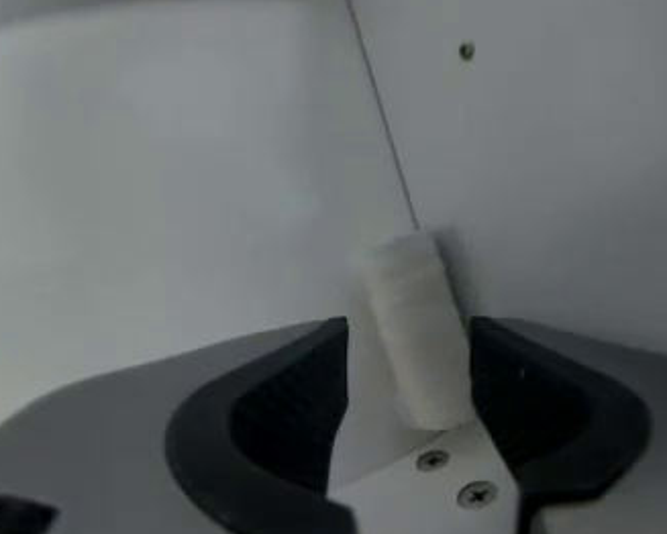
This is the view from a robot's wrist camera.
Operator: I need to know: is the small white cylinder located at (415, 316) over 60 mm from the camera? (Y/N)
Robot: Y
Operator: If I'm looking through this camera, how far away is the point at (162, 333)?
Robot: 138 mm
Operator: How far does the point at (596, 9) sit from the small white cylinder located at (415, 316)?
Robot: 126 mm
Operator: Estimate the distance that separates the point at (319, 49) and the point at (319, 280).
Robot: 128 mm
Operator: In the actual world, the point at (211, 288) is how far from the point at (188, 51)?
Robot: 118 mm
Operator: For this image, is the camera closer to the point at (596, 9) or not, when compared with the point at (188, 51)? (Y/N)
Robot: Y
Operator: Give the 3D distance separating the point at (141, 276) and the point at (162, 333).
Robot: 26 mm
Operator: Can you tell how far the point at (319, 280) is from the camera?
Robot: 154 mm
